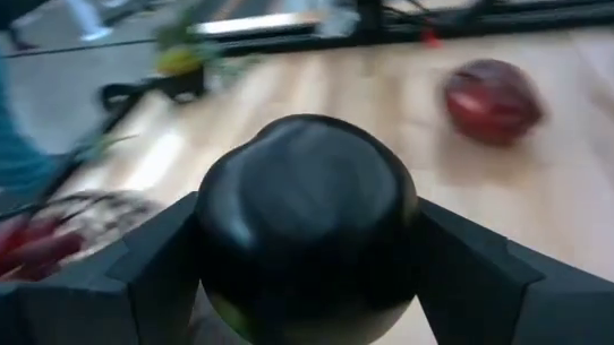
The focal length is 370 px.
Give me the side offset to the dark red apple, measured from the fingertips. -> right 19.0 centimetres
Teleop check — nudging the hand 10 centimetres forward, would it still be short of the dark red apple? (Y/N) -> Y
